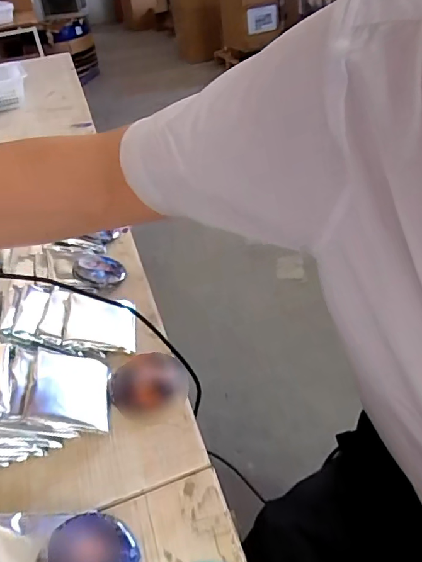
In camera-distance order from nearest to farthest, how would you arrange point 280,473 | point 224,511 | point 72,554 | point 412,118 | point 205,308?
point 412,118
point 72,554
point 224,511
point 280,473
point 205,308

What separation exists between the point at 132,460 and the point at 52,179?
0.851 feet

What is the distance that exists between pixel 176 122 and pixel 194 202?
6.4 centimetres

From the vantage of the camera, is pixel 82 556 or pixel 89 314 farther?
pixel 89 314

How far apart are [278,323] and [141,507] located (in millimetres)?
1097

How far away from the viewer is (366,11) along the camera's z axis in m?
0.233

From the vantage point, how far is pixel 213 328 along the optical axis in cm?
143.9

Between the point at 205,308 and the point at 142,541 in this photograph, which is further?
the point at 205,308

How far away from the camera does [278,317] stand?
1.461 metres

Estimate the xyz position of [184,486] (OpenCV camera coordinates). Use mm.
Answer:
(-23, 167, 401)

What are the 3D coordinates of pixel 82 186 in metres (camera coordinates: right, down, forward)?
(-0.116, -0.086, 0.391)

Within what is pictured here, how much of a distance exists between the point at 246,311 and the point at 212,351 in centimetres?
17.2

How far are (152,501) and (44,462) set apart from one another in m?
0.110

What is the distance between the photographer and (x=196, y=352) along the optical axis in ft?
4.580

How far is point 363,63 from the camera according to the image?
234mm

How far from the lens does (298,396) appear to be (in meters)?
1.316

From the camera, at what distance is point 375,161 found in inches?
9.90

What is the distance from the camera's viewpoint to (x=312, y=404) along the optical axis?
51.06 inches

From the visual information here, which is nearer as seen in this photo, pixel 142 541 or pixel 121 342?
pixel 142 541

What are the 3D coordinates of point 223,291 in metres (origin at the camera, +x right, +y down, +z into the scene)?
(0.040, 0.027, 1.472)

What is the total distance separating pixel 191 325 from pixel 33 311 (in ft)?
3.041

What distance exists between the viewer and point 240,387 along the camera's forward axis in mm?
1338

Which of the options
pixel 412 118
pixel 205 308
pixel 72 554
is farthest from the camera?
pixel 205 308
